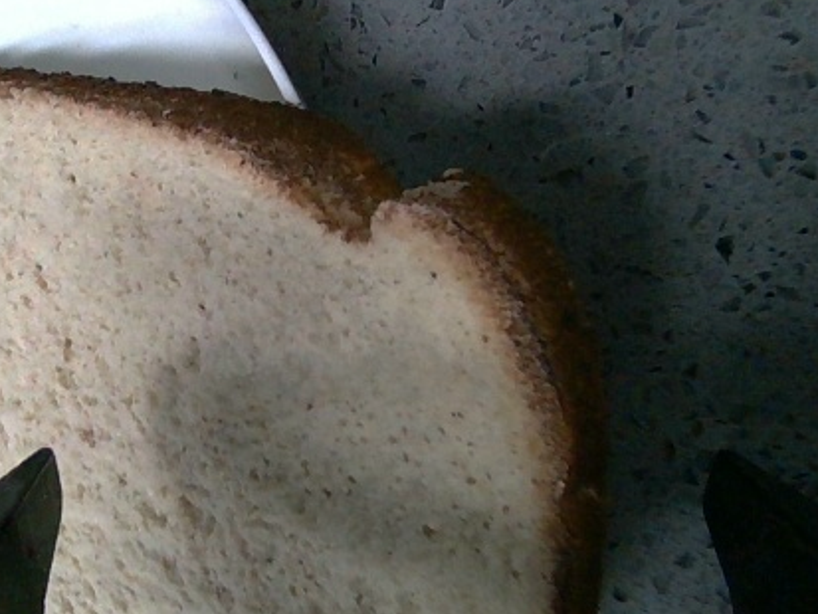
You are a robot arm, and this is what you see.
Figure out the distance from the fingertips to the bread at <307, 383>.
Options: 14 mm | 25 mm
14 mm
